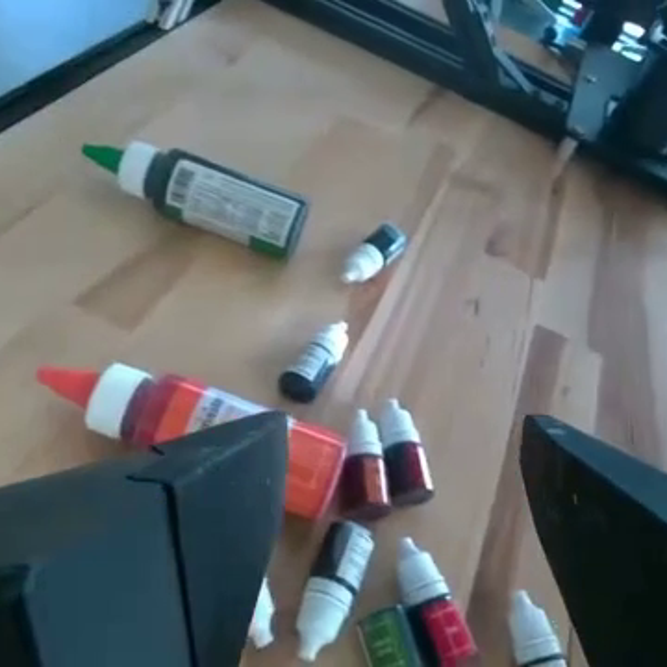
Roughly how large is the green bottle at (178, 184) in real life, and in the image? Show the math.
Physical span ≈ 12.2 cm
Edge pixels: (83, 148), (301, 232)
Span in the image = √((301 - 83)² + (232 - 148)²) = 234 px
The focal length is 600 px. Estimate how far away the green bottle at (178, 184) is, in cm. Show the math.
Depth = focal length · physical span / span in the image = 600 · 12.2 / 234 = 31.3 cm
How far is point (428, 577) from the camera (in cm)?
22.5
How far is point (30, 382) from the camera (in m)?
0.244
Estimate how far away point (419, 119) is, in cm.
46.0
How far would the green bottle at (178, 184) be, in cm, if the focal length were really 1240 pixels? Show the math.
Depth = focal length · physical span / span in the image = 1240 · 12.2 / 234 = 64.6 cm
